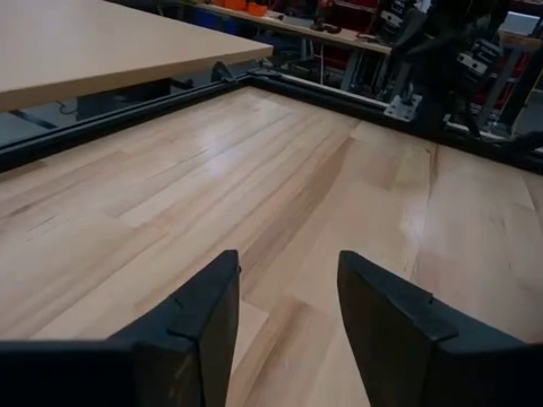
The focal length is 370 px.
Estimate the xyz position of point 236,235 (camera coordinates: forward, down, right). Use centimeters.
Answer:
(33.4, 2.9, -3.2)

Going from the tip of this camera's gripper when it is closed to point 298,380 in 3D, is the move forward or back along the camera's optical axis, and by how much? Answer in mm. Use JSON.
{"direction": "forward", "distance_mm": 114}

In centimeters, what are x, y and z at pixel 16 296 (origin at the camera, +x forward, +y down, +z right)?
(23.5, 6.2, -16.8)

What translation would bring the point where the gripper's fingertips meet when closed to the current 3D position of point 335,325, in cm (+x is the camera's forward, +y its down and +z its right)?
(15.6, 6.8, 3.9)

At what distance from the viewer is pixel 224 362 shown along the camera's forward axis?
3.13 inches

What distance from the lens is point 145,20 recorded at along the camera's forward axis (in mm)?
975

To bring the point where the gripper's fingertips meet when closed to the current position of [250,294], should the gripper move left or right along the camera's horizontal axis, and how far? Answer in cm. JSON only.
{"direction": "left", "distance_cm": 2.3}

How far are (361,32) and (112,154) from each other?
9.489 ft

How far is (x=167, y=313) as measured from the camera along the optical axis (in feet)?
0.220

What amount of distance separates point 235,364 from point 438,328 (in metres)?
0.186

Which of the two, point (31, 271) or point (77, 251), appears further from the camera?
point (77, 251)

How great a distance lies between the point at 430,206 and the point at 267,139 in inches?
9.43

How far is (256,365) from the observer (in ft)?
0.742

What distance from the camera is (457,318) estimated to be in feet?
0.221

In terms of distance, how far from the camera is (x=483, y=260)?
373 millimetres

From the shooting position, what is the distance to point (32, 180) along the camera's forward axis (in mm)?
348

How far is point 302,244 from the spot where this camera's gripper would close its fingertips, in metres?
0.232

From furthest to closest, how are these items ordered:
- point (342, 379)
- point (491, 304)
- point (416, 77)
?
point (416, 77), point (491, 304), point (342, 379)

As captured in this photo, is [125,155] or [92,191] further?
[125,155]

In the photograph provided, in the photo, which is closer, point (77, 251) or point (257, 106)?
point (77, 251)

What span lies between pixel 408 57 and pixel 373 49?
2.172 m

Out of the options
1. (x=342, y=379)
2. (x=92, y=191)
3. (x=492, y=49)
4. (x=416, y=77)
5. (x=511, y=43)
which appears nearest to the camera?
(x=342, y=379)

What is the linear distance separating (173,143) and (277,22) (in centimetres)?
223.2

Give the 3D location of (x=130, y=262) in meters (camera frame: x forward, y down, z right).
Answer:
(0.280, 0.046, -0.109)

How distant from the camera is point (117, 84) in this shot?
564 mm

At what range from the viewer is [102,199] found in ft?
1.122

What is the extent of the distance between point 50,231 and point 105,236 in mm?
44
